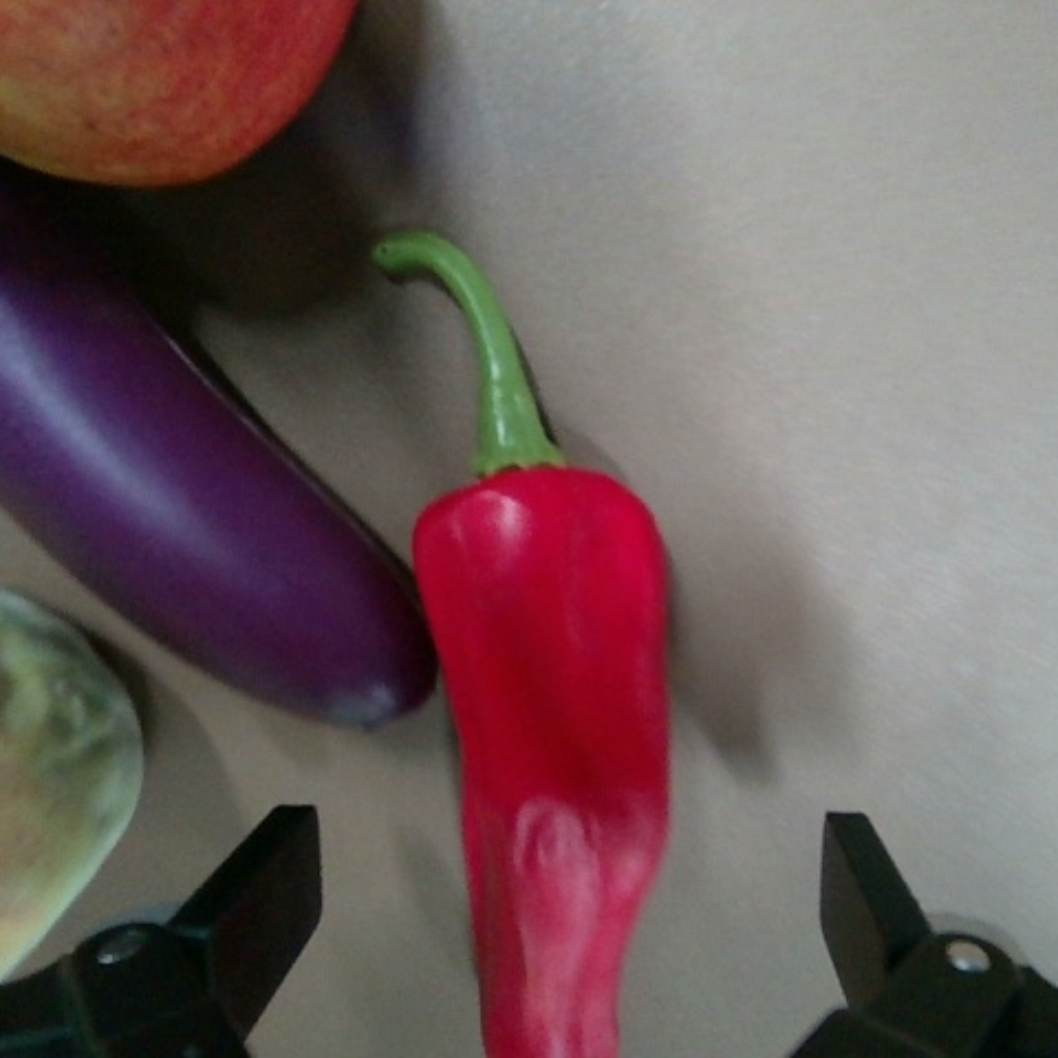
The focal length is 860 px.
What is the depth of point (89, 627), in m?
0.18
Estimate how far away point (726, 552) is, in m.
0.17
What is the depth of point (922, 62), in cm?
14.5
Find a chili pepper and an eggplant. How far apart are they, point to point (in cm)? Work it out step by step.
Chili pepper: pixel (538, 560), depth ~ 13.5 cm
Eggplant: pixel (137, 468), depth ~ 13.5 cm
Difference across the image ~ 6.5 cm
Depth difference = 13.5 - 13.5 = 0.0 cm
Distance = sqrt(difference across the image**2 + depth difference**2) = sqrt(6.5**2 + 0.0**2) = 6.5 cm
